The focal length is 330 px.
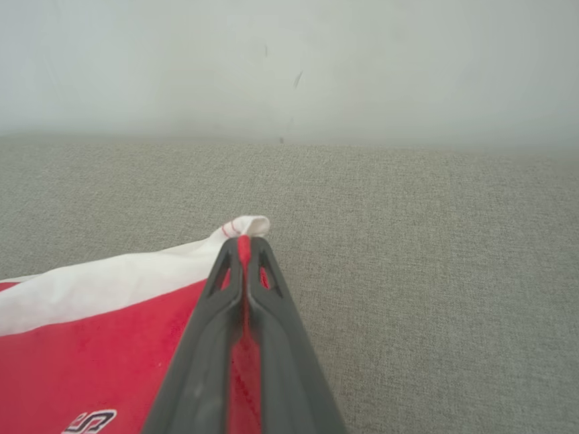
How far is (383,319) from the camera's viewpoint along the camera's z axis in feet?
0.65

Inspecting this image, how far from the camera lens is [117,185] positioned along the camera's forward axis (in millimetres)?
292

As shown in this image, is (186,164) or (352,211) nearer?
(352,211)

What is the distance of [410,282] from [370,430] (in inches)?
3.42

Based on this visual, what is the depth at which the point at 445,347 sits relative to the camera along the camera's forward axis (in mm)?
187

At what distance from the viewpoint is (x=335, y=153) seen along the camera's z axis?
303mm

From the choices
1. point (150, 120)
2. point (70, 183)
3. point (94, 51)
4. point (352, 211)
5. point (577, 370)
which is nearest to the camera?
point (577, 370)

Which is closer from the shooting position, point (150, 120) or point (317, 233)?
point (317, 233)

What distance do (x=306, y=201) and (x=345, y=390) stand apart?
0.439 feet

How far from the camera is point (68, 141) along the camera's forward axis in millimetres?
362

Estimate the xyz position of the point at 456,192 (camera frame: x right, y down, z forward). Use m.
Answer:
(0.123, -0.018, 0.257)

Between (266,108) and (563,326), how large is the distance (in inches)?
13.44

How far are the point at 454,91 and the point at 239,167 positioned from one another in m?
0.24

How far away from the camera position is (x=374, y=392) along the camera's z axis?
0.574 ft

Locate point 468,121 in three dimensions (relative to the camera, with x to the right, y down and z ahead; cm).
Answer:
(19.9, -10.7, 38.4)

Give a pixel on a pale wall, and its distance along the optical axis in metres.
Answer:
(257,52), 0.350 metres

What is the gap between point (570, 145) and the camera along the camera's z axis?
387 mm

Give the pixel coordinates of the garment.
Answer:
[3,347]

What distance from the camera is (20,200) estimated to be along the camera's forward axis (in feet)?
0.94
